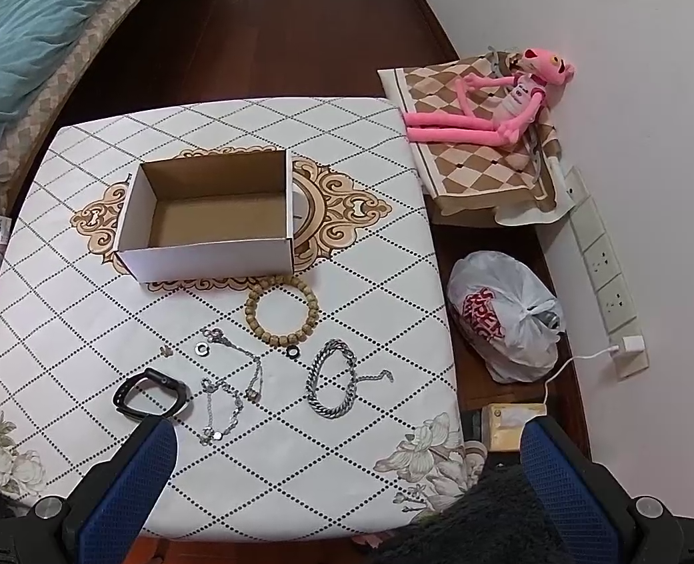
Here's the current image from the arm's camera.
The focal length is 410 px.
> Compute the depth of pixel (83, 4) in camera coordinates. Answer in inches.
25.8
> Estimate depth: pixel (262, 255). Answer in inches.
15.7
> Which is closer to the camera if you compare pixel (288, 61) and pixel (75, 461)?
pixel (75, 461)
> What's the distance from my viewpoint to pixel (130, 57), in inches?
53.6
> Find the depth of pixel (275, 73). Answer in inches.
51.9
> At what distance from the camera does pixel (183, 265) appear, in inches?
15.6
